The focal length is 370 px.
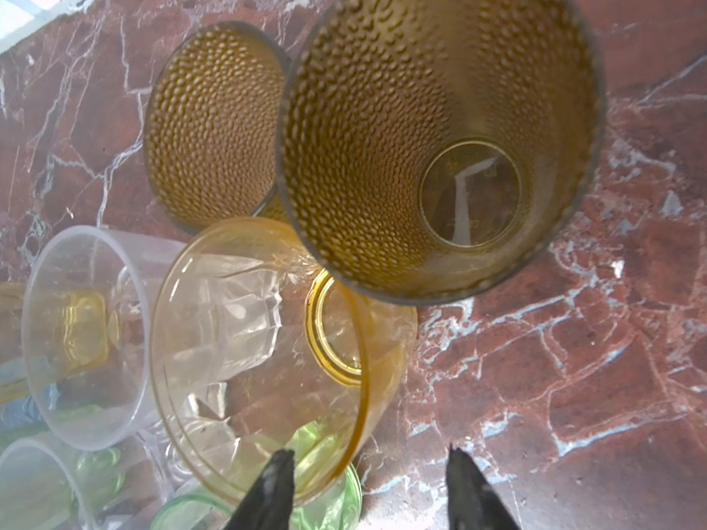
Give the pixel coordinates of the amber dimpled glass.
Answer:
(422, 95)

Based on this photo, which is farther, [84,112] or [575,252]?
[84,112]

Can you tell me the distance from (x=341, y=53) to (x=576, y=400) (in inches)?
6.16

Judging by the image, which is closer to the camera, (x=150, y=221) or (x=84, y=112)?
(x=150, y=221)

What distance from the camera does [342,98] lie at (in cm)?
11.3

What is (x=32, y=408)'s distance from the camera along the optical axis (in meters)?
0.28

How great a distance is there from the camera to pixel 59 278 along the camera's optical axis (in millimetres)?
174

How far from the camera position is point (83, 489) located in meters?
0.16

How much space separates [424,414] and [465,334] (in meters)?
0.04

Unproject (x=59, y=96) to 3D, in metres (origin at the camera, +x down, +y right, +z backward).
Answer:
(-0.132, -0.245, -0.316)

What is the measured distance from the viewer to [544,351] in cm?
16.1

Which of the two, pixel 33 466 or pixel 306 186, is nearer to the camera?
pixel 306 186

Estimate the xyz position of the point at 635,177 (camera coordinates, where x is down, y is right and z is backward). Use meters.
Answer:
(-0.033, 0.115, -0.146)

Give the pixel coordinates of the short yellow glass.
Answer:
(223, 335)

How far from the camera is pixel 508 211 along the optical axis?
0.543 feet

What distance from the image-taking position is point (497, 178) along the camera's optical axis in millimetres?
167

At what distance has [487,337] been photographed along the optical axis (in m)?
0.17

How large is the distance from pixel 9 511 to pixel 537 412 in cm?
25.8

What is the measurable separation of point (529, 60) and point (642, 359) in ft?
0.40
